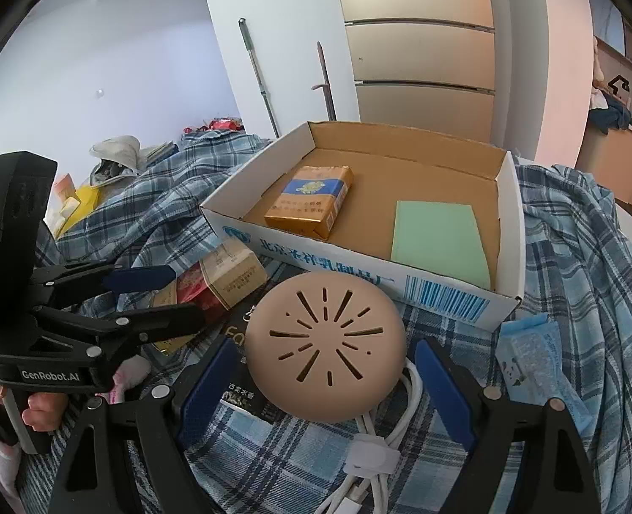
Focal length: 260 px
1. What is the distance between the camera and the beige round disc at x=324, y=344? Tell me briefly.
Somewhere near 11.7 centimeters.
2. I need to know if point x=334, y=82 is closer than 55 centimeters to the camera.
no
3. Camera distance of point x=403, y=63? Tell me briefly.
The camera is 68.8 centimeters from point x=403, y=63.
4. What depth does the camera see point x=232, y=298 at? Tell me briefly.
Estimated at 15.3 centimeters.
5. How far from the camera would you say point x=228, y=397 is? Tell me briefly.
Around 11.5 centimeters.
